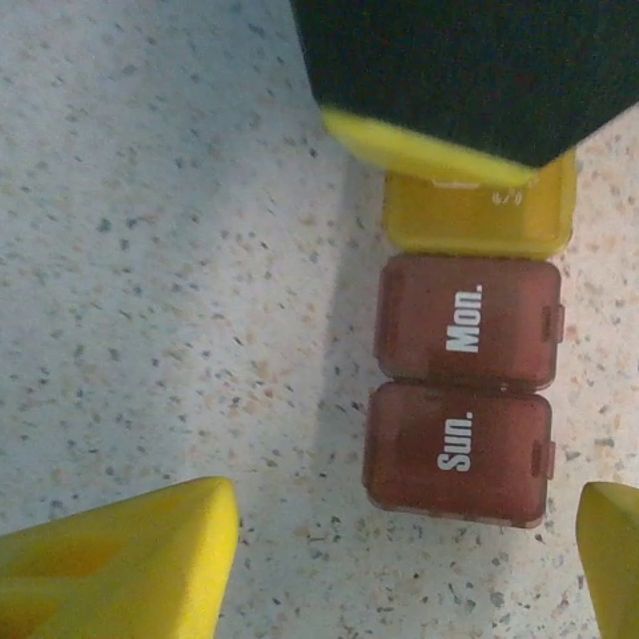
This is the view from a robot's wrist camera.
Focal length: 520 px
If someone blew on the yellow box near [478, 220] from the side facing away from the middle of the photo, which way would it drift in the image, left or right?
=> left
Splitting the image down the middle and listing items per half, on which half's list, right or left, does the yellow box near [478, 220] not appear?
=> left
